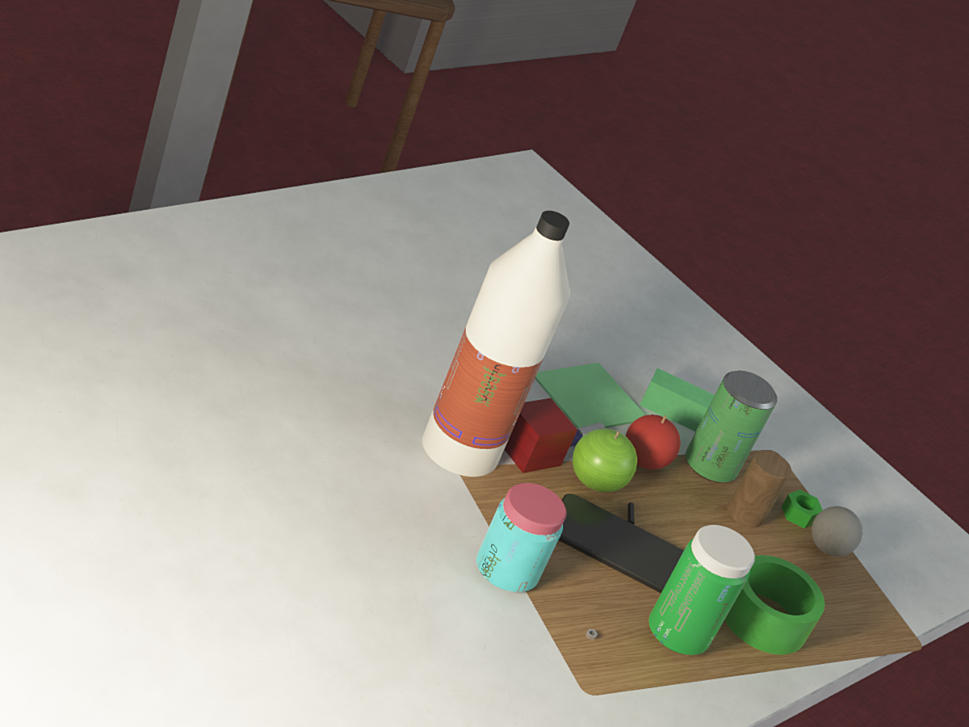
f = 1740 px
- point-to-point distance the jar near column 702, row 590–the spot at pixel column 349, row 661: 0.36 m.
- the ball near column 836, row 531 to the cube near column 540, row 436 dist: 0.35 m.
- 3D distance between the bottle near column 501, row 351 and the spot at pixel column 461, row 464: 0.15 m.
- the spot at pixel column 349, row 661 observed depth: 1.61 m.
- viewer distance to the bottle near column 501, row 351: 1.78 m.
